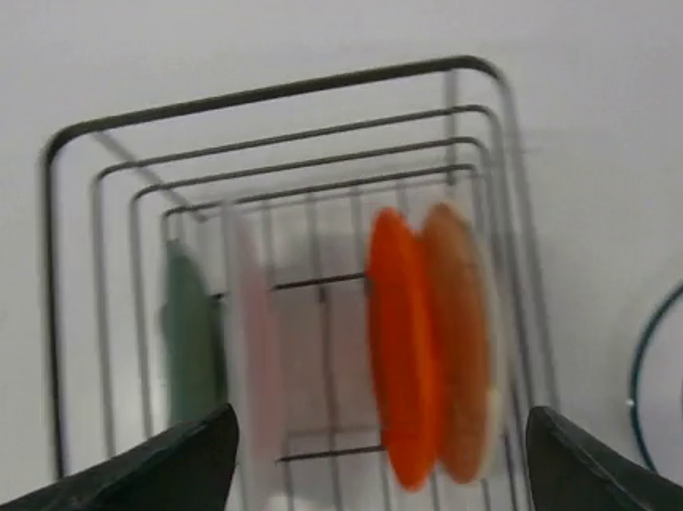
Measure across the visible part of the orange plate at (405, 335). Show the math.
Actual span ≈ 13.8 cm
Opposite edges: (385, 208), (420, 487)
Span in pixels = sqrt((420 - 385)^2 + (487 - 208)^2) = 281 px
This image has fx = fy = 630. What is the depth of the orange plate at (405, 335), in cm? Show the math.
Distance from the camera = focal length * actual span / span in pixels = 630 * 13.8 / 281 = 30.9 cm
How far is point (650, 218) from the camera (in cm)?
39.6
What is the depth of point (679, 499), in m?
0.09
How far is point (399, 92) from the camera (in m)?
0.43
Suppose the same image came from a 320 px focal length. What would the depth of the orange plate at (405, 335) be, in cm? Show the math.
Distance from the camera = focal length * actual span / span in pixels = 320 * 13.8 / 281 = 15.7 cm
